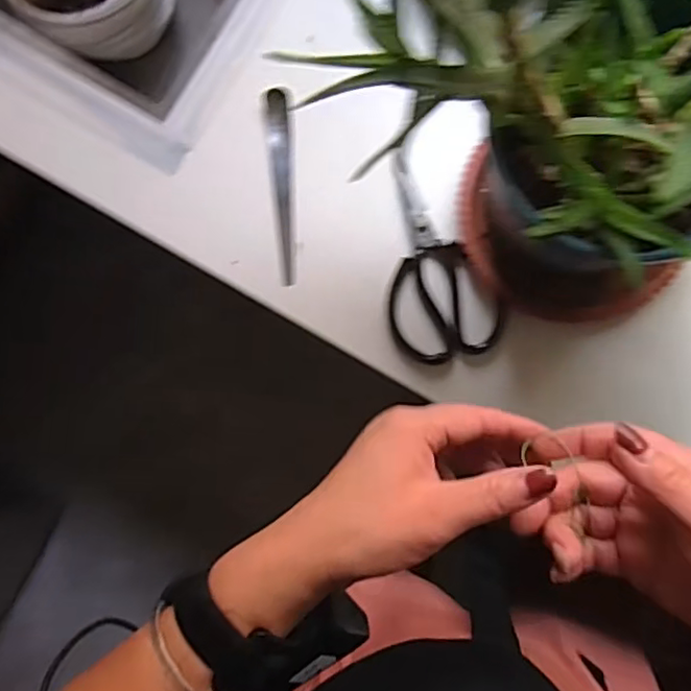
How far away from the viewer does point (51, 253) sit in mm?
1400

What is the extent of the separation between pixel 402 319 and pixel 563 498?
26.8 centimetres

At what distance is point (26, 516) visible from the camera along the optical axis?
143.5 cm

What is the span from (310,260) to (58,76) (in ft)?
1.005

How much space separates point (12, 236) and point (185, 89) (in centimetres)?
91.3

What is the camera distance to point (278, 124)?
1.905 feet

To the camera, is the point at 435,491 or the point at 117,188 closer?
the point at 435,491

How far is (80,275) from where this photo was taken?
4.783 ft

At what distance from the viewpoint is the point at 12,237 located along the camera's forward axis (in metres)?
1.329

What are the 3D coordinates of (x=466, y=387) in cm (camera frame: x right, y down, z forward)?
(10.4, 3.6, 55.1)

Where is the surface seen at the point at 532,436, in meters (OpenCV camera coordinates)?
(0.096, 0.047, 0.329)

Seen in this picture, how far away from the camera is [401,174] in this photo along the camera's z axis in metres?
0.562

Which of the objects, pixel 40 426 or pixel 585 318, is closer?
pixel 585 318

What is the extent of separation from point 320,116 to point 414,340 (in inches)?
8.58

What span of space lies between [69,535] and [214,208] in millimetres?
1192

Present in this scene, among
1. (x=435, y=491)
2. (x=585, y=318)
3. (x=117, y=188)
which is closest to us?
(x=435, y=491)

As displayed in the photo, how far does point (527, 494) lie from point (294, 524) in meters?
0.107

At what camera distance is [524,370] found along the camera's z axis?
0.545 meters

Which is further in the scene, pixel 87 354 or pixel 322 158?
pixel 87 354

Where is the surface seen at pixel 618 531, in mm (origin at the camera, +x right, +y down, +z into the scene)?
(132, 90, 309)

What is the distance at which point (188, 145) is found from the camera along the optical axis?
1.939 ft

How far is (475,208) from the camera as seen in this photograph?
541mm

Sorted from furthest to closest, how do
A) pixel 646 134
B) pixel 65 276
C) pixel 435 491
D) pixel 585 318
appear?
pixel 65 276
pixel 585 318
pixel 646 134
pixel 435 491
